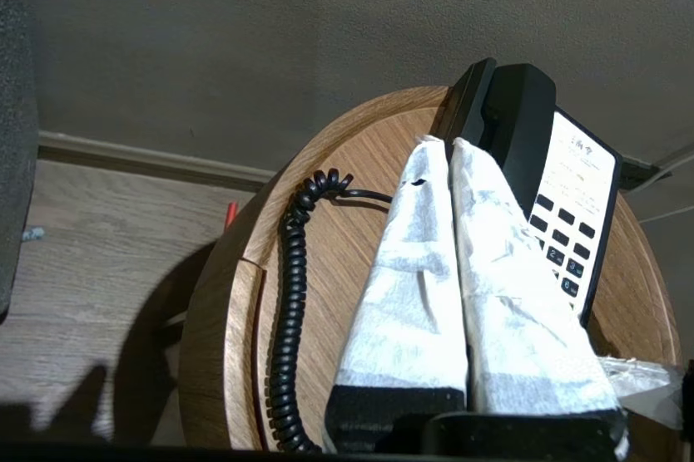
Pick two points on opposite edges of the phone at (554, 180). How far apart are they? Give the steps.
True size ≈ 16.9 cm
Edge pixels: (468, 69), (605, 246)
Size in the image = √((605 − 468)² + (246 − 69)²) = 224 px
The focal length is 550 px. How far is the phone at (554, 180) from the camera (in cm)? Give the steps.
Depth = focal length × true size / size in the image = 550 × 16.9 / 224 = 41.5 cm
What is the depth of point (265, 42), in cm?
54.7
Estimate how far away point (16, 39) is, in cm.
40.5
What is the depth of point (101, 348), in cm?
79.5
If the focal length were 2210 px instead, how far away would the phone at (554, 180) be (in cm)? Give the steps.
Depth = focal length × true size / size in the image = 2210 × 16.9 / 224 = 166.7 cm
